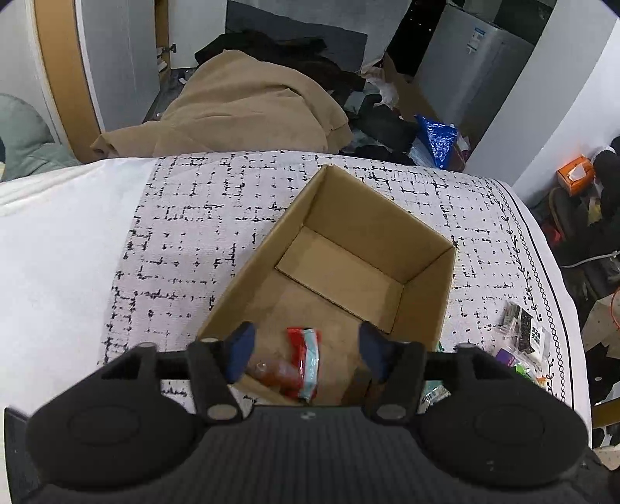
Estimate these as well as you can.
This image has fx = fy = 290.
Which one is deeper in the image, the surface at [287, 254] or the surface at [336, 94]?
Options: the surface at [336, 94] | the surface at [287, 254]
the surface at [336, 94]

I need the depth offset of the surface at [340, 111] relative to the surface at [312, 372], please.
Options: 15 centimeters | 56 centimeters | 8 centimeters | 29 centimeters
56 centimeters

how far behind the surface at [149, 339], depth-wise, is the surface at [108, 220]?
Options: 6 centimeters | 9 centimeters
6 centimeters

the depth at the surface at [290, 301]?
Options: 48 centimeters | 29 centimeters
29 centimeters

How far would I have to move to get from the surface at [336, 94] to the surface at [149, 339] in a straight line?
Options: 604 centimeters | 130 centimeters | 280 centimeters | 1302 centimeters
130 centimeters

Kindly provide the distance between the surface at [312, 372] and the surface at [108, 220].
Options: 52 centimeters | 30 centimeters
30 centimeters

